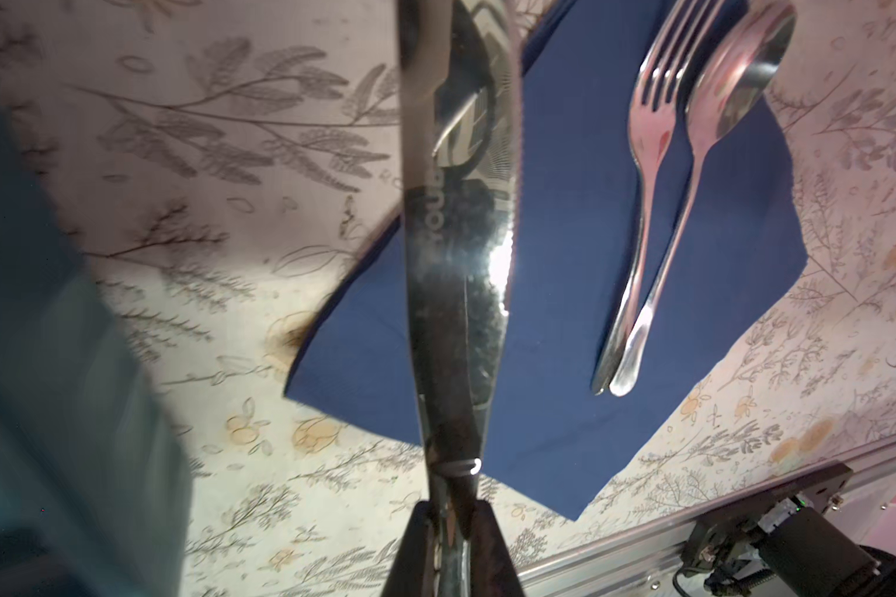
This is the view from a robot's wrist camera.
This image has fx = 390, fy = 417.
Q: After a vertical flip of this frame, where would the fork at [654, 111] appear: left or right?
[A] right
[B] left
A: [A] right
Q: If you covered the right half of this photo with your hand, would most of the fork at [654, 111] still be visible?
[A] yes
[B] no
A: [B] no
